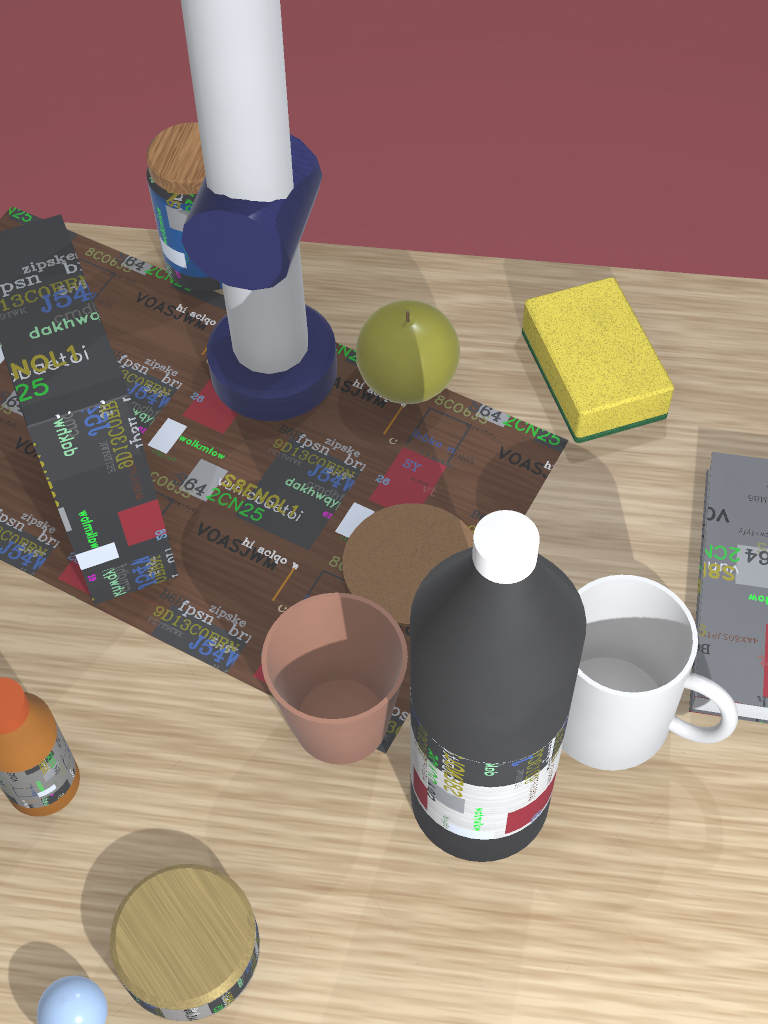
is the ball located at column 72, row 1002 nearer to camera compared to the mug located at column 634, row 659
Yes.
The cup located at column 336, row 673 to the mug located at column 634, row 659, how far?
197 mm.
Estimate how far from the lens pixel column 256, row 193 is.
912 mm.
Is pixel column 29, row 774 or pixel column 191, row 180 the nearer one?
Pixel column 29, row 774.
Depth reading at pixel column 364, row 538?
1024 mm.
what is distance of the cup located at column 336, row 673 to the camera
960 mm.
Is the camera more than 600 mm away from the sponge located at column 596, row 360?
Yes.
